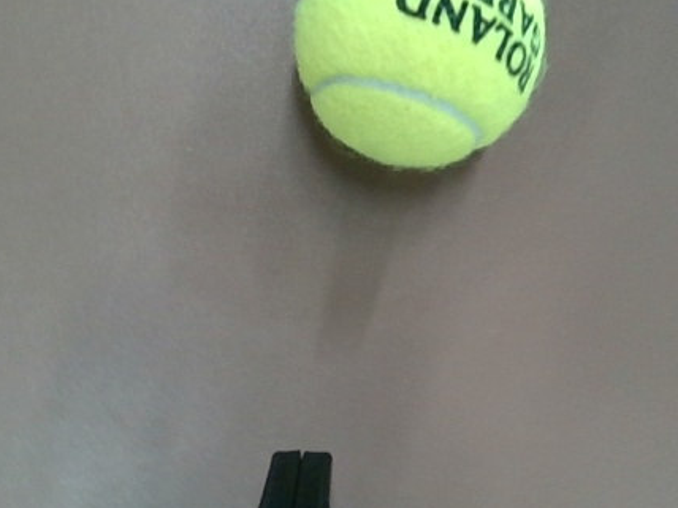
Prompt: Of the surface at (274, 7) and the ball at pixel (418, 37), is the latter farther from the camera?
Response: no

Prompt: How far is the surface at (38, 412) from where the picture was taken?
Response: ~0.207 m

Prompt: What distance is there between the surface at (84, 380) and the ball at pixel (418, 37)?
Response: ~0.155 m

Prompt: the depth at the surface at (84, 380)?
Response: ~0.207 m

